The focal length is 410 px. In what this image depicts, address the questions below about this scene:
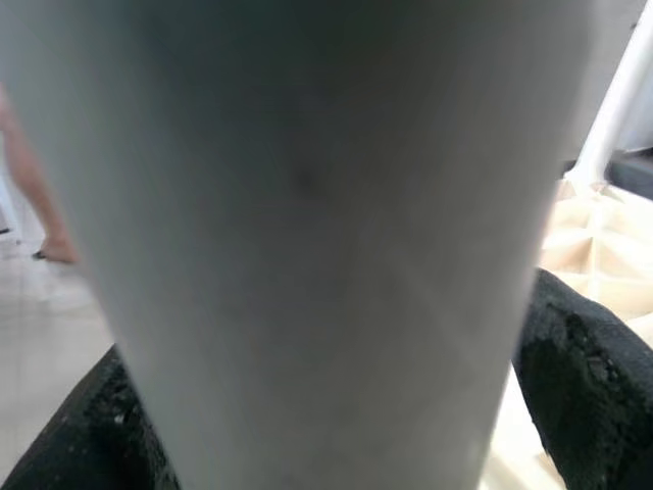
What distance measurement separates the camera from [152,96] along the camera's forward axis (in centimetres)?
6.6

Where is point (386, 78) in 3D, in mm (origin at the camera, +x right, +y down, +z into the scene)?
(9, -26, 67)

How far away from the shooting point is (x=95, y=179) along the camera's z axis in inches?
2.95

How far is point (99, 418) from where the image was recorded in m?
0.062

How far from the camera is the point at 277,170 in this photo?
68mm

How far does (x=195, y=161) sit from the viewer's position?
69 millimetres

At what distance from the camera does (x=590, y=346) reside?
0.067 m

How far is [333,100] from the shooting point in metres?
0.065

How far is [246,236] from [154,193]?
0.059 ft

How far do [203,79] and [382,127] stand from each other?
0.030 meters

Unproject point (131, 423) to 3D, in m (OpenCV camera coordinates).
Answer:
(-0.031, 0.028, 0.064)

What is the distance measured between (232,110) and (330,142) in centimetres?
1.7

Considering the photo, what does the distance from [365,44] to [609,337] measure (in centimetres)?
6.2

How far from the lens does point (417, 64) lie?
0.227 ft

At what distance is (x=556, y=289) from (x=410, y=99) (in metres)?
0.047

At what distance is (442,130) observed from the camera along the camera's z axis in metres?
0.074

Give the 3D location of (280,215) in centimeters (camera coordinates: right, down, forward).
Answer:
(-0.8, -0.4, 7.0)
